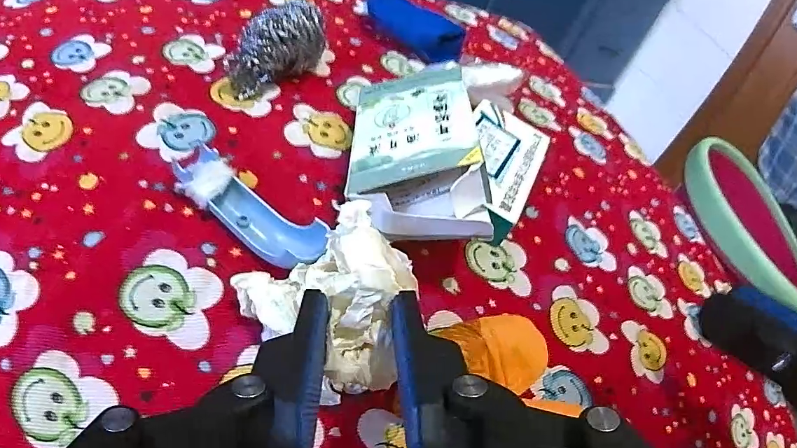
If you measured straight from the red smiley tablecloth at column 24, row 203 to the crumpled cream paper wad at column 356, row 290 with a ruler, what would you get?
Approximately 144 millimetres.
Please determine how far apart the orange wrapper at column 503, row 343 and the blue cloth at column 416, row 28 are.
Approximately 231 millimetres.
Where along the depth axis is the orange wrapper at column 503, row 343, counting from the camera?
Approximately 137 millimetres.
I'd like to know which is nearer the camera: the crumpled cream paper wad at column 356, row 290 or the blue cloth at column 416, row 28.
The crumpled cream paper wad.
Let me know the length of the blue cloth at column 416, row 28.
Approximately 80 millimetres.
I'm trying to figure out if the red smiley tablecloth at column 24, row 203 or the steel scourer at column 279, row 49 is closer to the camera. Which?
The red smiley tablecloth.
